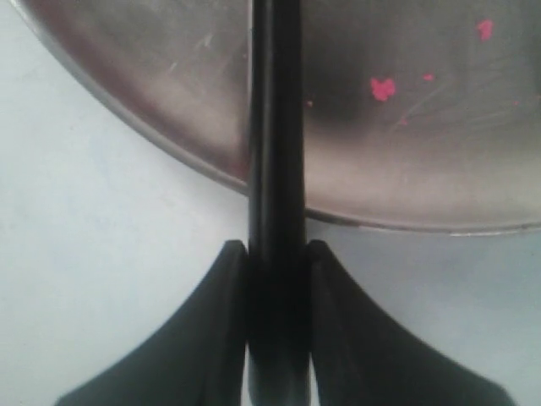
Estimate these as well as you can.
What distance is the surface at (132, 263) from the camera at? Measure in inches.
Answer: 6.0
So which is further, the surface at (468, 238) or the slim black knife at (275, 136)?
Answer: surface at (468, 238)
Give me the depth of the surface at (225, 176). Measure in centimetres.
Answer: 13.2
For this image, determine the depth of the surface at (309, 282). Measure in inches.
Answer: 4.3
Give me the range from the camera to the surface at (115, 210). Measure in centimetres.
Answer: 14.9
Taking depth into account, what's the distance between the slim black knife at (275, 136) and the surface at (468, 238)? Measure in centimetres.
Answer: 7.4
